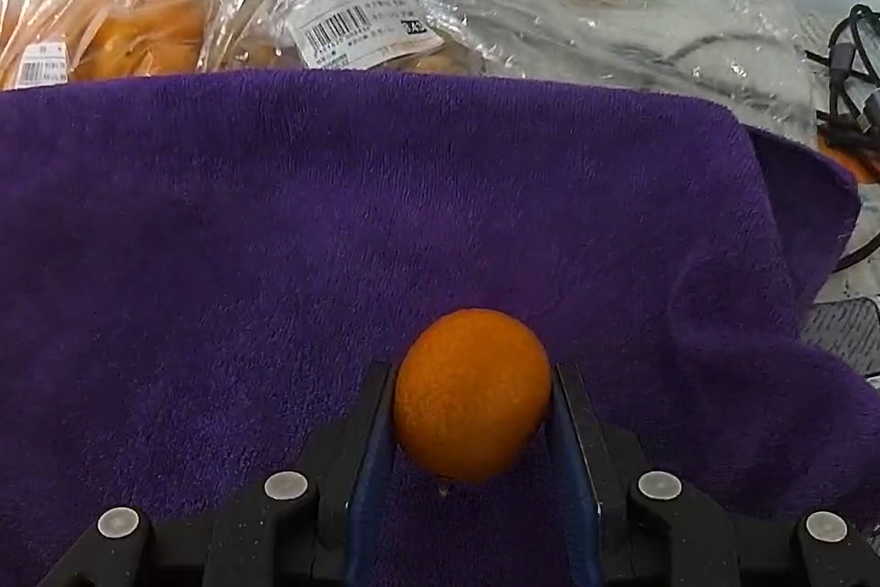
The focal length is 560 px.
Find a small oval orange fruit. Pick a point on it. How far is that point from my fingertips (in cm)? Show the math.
Where the fingertips would meet: at (477, 391), depth ≈ 12.9 cm
Small oval orange fruit: at (473, 382), depth ≈ 10.1 cm
Forward = object depth − fingertip depth = 10.1 − 12.9 = -2.8 cm
Right of the fingertips ≈ -0.1 cm
Down from the fingertips ≈ -1.0 cm
Distance = √(forward² + right² + down²) = √((-2.8)² + (-0.1)² + (-1.0)²) = 3.0 cm
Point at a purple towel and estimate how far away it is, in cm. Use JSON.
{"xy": [180, 267], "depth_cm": 16.6}
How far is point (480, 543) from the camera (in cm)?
11.4
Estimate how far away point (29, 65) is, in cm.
21.8
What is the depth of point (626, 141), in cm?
16.0
